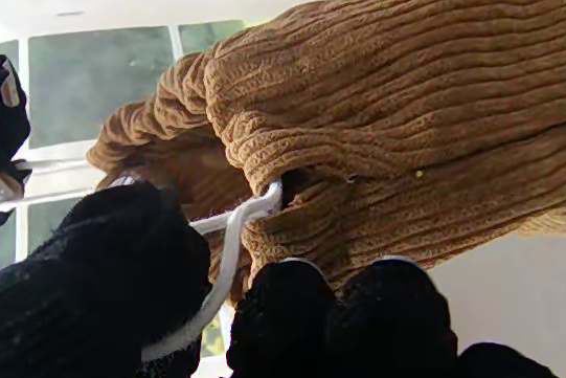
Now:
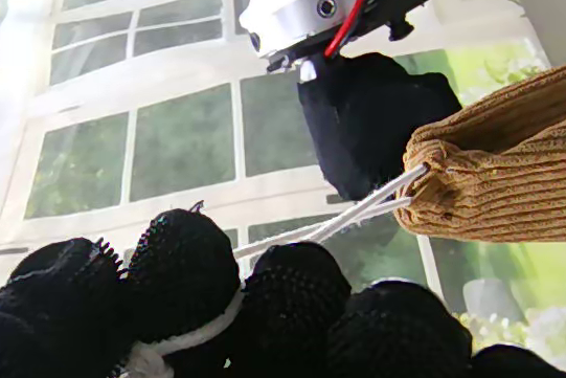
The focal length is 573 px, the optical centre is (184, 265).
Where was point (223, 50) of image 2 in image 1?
[13, 3]
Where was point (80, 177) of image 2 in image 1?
out of view
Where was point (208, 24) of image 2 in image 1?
out of view
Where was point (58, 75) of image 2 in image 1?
out of view
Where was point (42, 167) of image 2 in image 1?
out of view
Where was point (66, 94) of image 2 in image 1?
out of view
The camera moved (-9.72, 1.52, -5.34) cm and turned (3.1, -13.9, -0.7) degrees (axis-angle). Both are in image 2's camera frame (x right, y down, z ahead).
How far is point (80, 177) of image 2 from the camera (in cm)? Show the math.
Same point in image 1: out of view, so can't triangulate
Depth ≈ 86.8 cm
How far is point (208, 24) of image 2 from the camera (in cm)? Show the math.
Same point in image 1: out of view, so can't triangulate
Depth ≈ 95.3 cm
